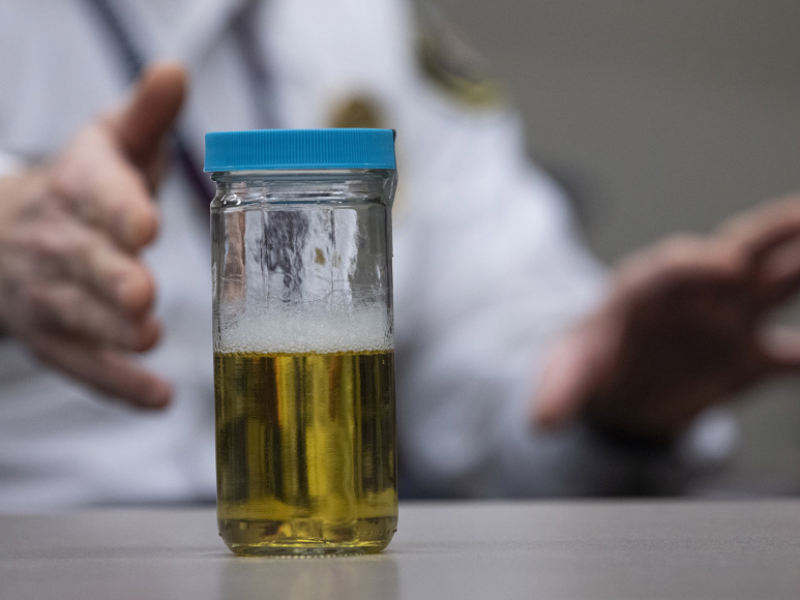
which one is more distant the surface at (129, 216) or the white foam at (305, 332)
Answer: The surface at (129, 216)
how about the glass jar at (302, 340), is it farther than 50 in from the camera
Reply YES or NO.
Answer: NO
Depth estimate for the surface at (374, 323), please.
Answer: 55.8 cm
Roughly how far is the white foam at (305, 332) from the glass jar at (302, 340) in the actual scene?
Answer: 0.3 cm
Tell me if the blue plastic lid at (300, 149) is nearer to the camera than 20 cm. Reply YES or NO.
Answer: NO
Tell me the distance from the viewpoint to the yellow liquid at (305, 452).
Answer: 53.8 cm
